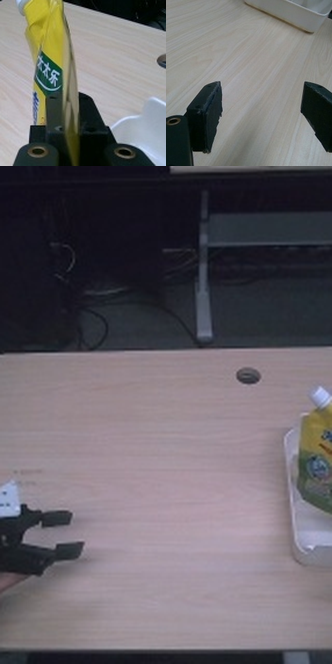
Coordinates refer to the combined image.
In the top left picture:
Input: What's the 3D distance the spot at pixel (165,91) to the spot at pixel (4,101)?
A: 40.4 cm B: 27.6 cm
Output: B
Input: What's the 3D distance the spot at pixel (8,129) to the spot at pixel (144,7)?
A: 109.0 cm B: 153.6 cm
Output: B
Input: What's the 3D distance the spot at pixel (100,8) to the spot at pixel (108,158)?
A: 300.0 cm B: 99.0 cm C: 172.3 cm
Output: C
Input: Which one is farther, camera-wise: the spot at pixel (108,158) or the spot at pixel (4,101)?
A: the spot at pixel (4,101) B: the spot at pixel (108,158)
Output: A
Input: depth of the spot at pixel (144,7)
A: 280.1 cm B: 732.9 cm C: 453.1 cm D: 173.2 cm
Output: D
